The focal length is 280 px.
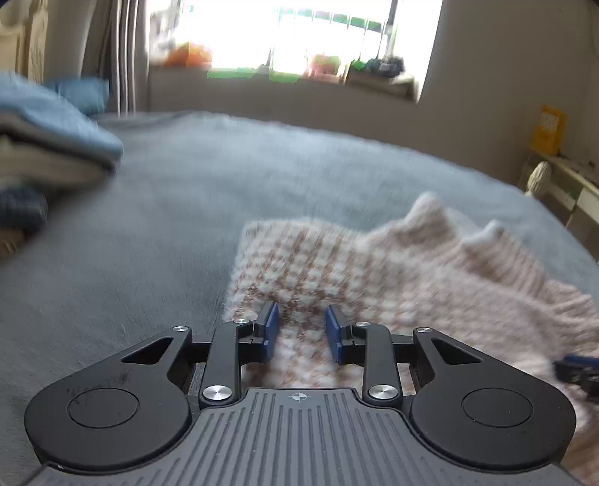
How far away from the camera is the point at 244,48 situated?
163.8 cm

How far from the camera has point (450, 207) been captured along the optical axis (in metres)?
0.42

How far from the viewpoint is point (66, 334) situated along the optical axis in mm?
137

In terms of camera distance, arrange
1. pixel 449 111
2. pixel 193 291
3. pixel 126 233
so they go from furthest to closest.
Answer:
pixel 449 111 > pixel 126 233 > pixel 193 291

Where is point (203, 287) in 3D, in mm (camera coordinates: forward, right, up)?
(203, -73, -32)

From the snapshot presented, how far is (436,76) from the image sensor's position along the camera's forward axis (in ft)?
3.69

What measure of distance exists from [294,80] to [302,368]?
136.2cm

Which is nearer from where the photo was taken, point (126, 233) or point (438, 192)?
point (126, 233)

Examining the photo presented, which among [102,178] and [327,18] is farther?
[327,18]

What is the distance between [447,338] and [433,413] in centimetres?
4.2

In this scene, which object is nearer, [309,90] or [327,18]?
[309,90]

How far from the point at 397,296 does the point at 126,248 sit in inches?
9.08

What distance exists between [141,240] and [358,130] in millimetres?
1296

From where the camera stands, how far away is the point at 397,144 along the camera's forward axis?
4.371 ft

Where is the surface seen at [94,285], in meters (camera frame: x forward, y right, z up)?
(0.178, -0.163, -0.032)

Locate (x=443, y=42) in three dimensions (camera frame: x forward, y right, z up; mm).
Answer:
(1015, 729, 1037)

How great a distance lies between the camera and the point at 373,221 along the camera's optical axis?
13.12 inches

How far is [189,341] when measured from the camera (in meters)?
0.09

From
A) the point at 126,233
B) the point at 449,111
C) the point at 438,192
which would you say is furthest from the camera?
the point at 449,111

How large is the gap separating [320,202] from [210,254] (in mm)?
169

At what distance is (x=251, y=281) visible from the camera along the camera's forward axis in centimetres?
18.7

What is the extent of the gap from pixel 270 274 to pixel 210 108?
1.36 metres

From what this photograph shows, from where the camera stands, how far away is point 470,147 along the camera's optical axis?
1.28 meters
